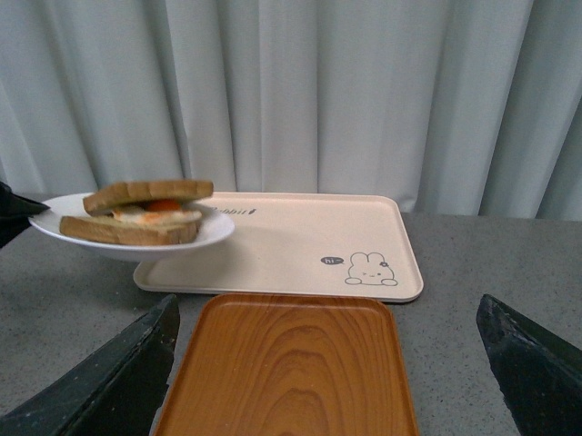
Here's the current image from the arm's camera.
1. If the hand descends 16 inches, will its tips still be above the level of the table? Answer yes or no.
No
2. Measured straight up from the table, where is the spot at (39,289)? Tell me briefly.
It's 0.0 inches up.
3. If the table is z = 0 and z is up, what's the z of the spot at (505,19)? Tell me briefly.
Its height is 11.8 inches.
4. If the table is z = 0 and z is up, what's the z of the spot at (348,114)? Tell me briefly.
It's 6.5 inches up.
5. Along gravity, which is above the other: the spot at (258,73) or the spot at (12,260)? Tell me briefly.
It's the spot at (258,73).
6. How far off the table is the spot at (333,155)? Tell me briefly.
It's 3.7 inches up.
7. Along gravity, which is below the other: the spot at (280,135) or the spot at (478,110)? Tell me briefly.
The spot at (280,135) is lower.
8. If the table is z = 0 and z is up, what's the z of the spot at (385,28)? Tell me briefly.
It's 11.4 inches up.
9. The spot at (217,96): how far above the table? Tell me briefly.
It's 7.7 inches up.
